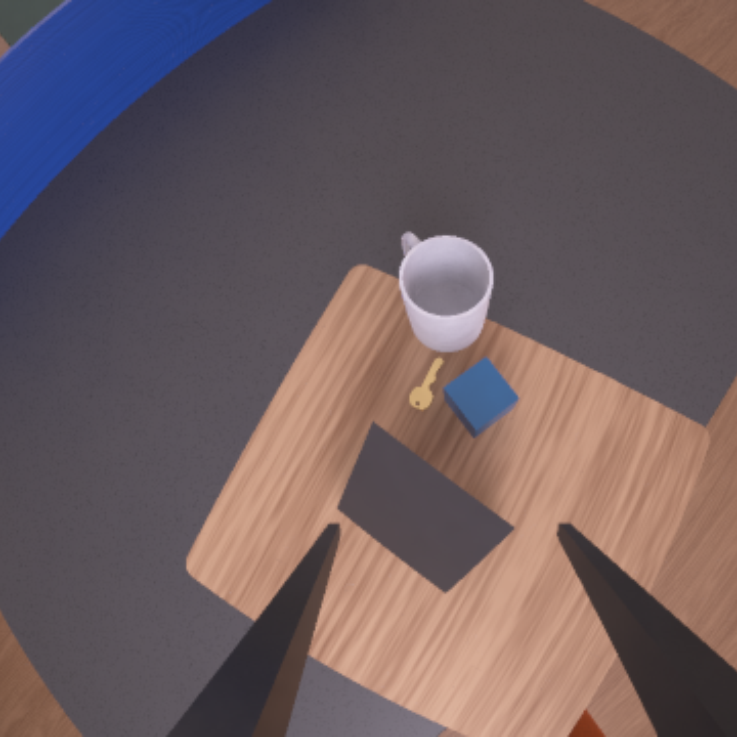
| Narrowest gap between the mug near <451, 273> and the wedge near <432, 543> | 9.0 centimeters |
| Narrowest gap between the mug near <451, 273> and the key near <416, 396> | 0.7 centimeters |
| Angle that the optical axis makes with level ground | 71° |
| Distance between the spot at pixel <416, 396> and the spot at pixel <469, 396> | 6.1 centimeters |
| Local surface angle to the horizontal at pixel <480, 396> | 0° |
